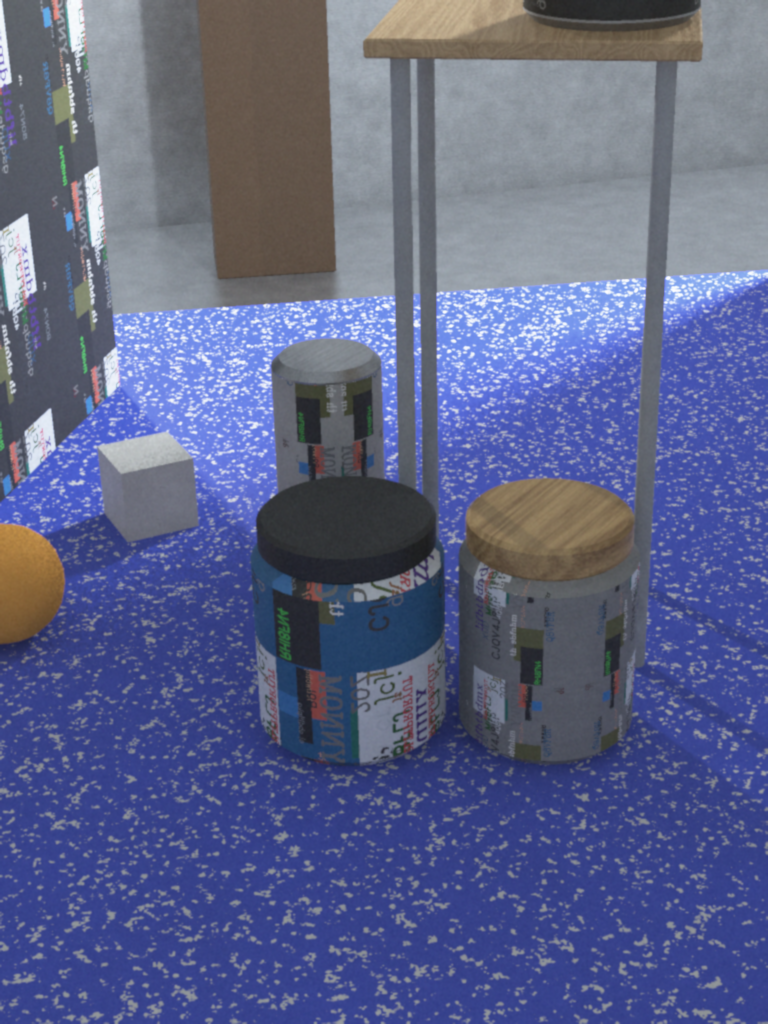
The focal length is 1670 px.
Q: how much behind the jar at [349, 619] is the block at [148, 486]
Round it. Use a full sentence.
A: The block at [148, 486] is farther from the camera than the jar at [349, 619] by 23 cm.
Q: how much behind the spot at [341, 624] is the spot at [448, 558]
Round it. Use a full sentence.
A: The spot at [448, 558] is farther from the camera than the spot at [341, 624] by 21 cm.
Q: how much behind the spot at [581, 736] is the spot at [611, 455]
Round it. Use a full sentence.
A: The spot at [611, 455] is farther from the camera than the spot at [581, 736] by 30 cm.
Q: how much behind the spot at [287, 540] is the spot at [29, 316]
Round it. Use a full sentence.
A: The spot at [29, 316] is farther from the camera than the spot at [287, 540] by 29 cm.
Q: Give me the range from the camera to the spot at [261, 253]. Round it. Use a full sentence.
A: The range from the camera to the spot at [261, 253] is 361 cm.
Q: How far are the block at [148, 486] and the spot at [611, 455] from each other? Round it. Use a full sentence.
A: The estimated distance from the spot at [611, 455] to the block at [148, 486] is 28 cm.
